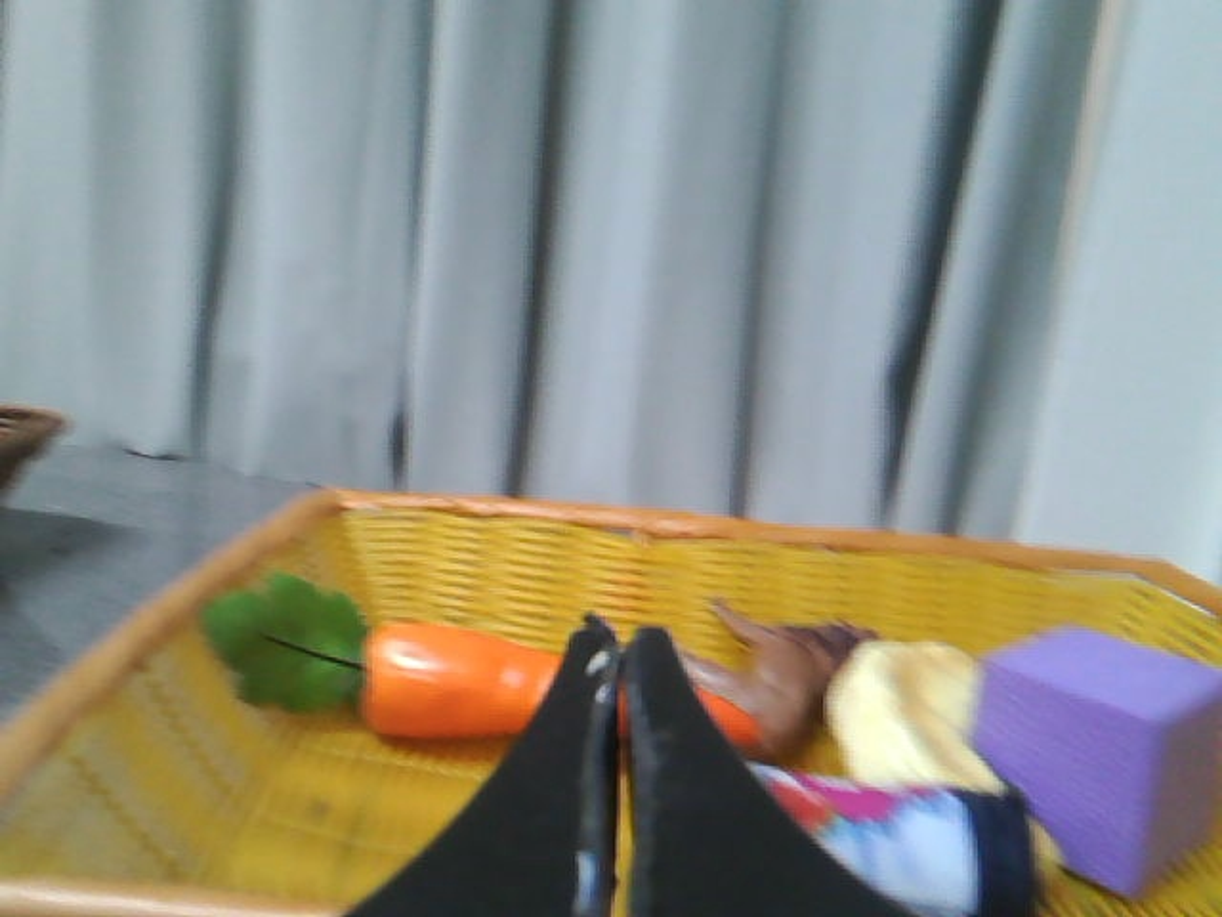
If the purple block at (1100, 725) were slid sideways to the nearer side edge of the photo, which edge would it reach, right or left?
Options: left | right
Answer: right
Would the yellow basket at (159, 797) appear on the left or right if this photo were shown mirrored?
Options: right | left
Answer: right
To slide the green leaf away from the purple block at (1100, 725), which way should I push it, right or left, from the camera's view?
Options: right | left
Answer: left
